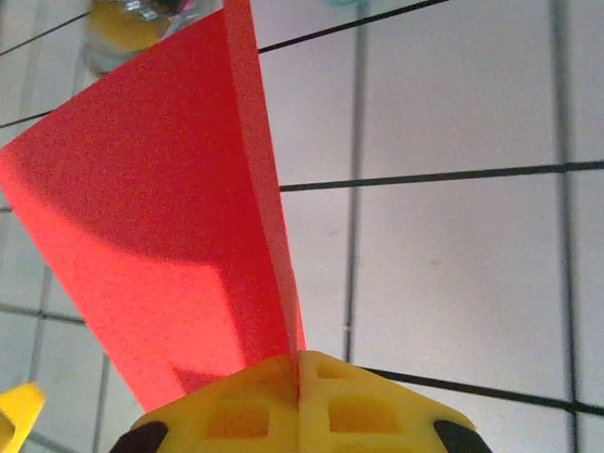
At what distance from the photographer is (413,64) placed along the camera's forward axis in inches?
9.23

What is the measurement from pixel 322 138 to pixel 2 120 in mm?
430

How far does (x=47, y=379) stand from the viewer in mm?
359

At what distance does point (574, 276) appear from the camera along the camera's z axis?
184mm

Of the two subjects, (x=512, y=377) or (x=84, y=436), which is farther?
(x=84, y=436)

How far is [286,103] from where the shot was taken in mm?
274

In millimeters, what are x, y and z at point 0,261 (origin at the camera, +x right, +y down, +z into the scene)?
(-313, 37, 431)

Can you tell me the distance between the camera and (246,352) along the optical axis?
0.392ft

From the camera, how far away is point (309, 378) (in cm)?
7.6

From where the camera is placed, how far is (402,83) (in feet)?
0.774

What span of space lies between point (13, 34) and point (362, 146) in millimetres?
502

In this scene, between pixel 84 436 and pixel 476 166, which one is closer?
pixel 476 166

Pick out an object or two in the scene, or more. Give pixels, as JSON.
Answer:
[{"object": "red paper", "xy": [174, 235]}]

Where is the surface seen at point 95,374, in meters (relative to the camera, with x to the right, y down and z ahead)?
(-0.160, 0.115, 0.327)

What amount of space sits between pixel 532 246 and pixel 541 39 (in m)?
0.099

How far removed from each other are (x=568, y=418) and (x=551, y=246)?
0.231ft

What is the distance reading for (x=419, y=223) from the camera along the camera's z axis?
220 millimetres

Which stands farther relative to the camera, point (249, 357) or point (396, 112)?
point (396, 112)
